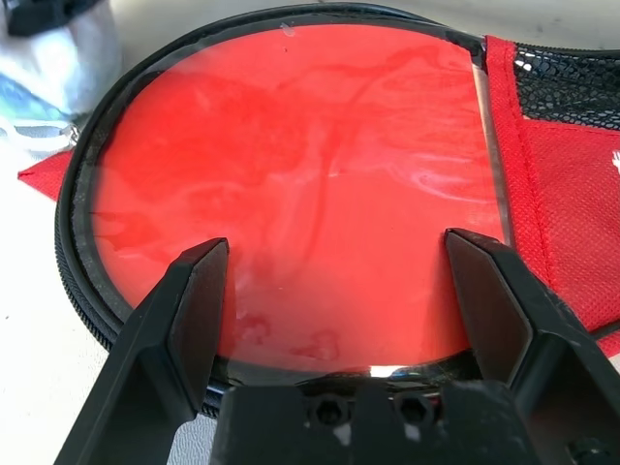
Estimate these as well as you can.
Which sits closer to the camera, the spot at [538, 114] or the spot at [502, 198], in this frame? The spot at [502, 198].
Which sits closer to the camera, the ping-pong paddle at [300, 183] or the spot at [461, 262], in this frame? The spot at [461, 262].
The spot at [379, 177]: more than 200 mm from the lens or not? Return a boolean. False
